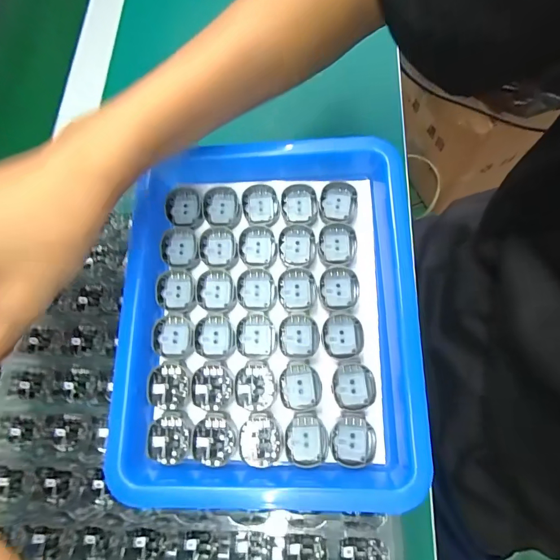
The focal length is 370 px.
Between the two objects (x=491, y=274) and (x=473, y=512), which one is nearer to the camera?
(x=491, y=274)

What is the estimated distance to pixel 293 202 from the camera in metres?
0.247

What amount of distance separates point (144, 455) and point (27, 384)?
114 mm

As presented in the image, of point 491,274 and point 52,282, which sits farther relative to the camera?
point 491,274

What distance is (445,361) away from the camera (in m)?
0.344

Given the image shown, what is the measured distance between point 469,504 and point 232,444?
268 mm

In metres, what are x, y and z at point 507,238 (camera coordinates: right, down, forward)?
(0.175, -0.032, 0.283)

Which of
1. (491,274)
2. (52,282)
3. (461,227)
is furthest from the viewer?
(461,227)

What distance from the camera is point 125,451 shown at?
0.203 m

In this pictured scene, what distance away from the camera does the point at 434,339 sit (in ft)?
1.157

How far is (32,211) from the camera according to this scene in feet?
0.535

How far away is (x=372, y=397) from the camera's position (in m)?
0.211

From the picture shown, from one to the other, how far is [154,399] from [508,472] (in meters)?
0.285

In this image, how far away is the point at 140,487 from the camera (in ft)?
0.630

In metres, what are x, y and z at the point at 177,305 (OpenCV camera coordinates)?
(-0.065, 0.016, 0.234)

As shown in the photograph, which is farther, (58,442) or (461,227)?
(461,227)

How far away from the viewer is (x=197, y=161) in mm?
245

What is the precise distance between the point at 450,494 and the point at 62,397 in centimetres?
34.6

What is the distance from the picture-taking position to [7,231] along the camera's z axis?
0.523 ft

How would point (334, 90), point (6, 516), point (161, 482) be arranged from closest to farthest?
1. point (161, 482)
2. point (6, 516)
3. point (334, 90)

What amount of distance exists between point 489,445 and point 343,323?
208 mm

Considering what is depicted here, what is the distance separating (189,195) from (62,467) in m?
0.197

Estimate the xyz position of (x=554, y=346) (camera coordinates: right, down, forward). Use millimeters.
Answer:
(180, 44, 241)
